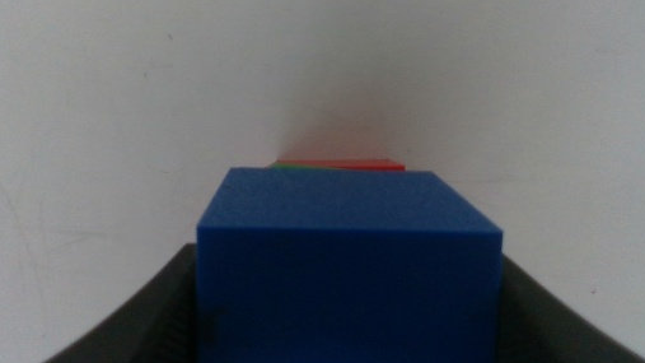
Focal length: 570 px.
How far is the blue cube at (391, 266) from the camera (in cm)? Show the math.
Actual size: about 5.2 cm
Opposite edges: (197, 266), (500, 266)
Apparent size = 500 - 197 = 303 px
Distance = focal length * actual size / apparent size = 570 * 5.2 / 303 = 9.8 cm
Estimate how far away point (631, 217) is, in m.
0.246
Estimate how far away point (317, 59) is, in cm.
24.5
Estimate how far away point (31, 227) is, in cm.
24.5
